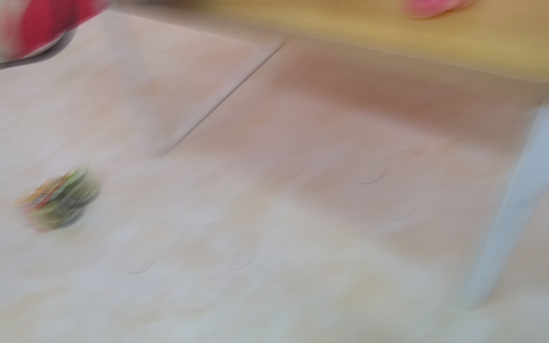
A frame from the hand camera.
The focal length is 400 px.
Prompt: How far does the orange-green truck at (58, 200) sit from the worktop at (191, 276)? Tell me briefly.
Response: About 14.0 cm, straight-line.

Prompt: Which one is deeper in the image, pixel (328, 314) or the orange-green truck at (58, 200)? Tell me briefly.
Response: The orange-green truck at (58, 200), by depth.

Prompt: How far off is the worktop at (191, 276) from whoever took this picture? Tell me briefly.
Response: 30.5 cm or so.

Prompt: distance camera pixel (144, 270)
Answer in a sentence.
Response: I'd estimate 31.0 cm.

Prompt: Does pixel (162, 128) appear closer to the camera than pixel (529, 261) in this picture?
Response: No.

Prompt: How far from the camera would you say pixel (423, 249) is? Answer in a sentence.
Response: It's roughly 31.3 cm from the lens.

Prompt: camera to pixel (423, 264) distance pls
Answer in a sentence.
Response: That's 30.5 cm.

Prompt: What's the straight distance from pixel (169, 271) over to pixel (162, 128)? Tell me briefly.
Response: About 17.2 cm, straight-line.

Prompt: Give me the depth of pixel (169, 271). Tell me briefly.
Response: Depth: 30.8 cm.

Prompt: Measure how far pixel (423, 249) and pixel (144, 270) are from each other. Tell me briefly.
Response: About 21.0 cm.

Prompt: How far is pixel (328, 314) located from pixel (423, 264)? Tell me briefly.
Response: 7.7 cm or so.

